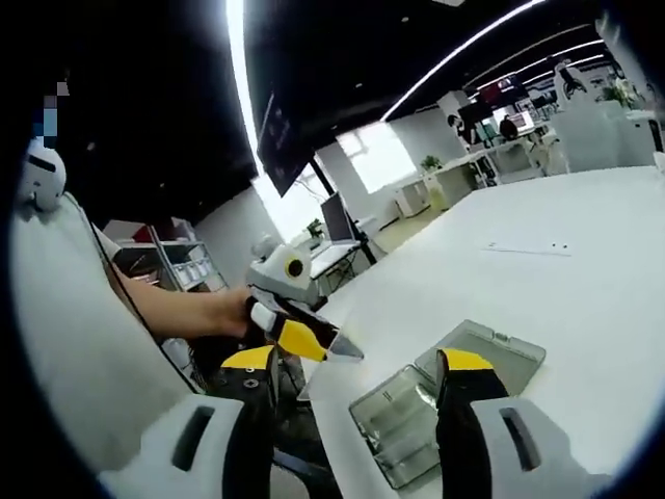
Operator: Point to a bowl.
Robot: Can't see any bowl
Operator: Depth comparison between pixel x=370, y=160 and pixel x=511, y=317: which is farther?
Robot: pixel x=370, y=160
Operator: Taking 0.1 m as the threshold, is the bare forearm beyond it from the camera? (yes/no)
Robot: Yes
